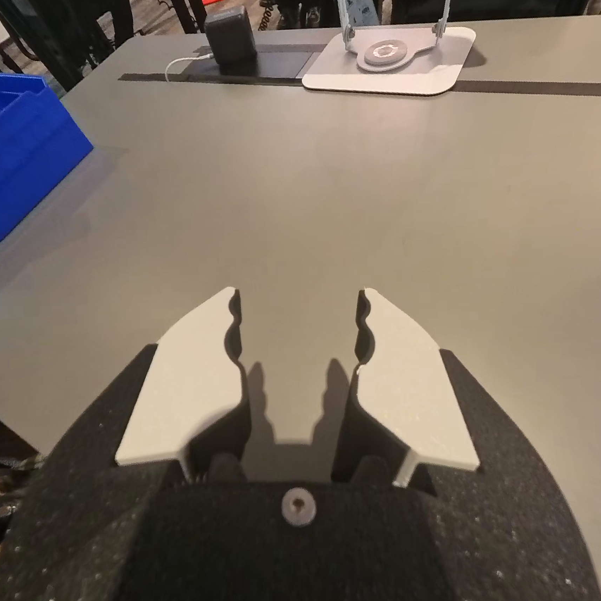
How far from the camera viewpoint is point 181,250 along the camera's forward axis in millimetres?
346

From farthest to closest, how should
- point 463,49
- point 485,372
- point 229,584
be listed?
1. point 463,49
2. point 485,372
3. point 229,584

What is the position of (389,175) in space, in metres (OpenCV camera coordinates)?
(0.104, -0.145, 0.337)

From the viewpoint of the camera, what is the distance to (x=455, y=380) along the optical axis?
0.259 feet

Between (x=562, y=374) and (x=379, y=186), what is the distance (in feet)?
0.810

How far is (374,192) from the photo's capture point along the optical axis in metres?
0.329

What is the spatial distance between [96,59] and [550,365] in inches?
119.58

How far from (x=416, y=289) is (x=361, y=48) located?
44.6cm

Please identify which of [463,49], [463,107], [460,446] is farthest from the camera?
[463,49]

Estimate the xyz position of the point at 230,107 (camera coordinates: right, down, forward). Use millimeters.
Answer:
(-114, -314, 478)

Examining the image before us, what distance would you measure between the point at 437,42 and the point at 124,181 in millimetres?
511

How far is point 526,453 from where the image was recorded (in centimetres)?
6.1

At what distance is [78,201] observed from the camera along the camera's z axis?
43.7 cm

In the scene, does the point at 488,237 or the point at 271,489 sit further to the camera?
the point at 488,237

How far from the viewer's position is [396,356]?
8.7 cm

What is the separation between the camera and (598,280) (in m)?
0.236

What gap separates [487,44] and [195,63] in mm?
511

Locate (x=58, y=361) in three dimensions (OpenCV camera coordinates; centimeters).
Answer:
(-26.1, 6.7, 30.4)

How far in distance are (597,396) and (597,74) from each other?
1.290 feet

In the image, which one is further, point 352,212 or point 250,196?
point 250,196

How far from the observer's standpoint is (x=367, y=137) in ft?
1.236

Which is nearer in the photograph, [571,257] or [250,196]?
[571,257]

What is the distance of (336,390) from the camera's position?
23.4 cm
